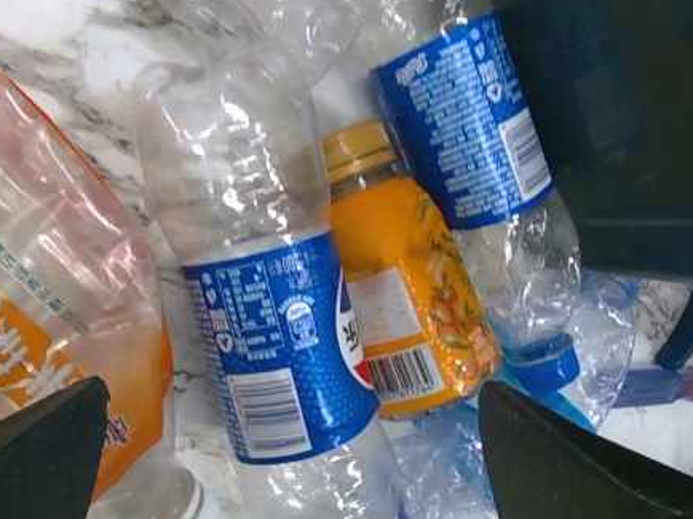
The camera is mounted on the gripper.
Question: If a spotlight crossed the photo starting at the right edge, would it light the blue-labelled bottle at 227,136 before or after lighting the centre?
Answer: After.

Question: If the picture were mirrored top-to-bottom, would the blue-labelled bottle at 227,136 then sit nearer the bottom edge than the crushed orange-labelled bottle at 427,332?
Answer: Yes.

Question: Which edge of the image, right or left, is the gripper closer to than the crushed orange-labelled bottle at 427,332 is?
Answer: Left.

